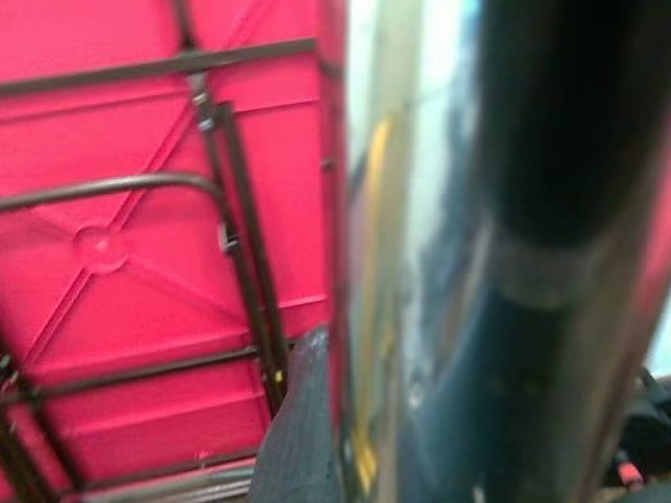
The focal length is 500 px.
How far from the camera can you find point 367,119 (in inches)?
3.12

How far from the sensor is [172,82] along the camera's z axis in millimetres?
554

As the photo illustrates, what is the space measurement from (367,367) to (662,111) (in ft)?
0.260

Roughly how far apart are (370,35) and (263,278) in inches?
22.78

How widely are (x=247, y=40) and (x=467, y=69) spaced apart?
0.531 meters

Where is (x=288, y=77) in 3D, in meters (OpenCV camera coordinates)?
(-0.053, -0.199, 0.571)

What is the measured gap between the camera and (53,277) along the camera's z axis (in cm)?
63.3

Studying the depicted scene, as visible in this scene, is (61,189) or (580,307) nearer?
(580,307)

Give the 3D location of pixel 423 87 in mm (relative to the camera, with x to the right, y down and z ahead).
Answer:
(18, -34, 103)

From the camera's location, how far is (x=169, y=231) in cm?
63.1

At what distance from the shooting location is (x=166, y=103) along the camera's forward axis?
563 millimetres

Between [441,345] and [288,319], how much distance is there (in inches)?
25.71

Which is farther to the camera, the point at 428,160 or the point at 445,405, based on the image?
the point at 428,160

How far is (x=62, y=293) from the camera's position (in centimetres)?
64.6

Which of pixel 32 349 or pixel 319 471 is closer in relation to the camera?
pixel 319 471

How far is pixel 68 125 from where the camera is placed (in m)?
0.556

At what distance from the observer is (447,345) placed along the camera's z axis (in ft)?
0.253

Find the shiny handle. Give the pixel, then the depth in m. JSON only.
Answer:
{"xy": [517, 205], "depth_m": 0.101}
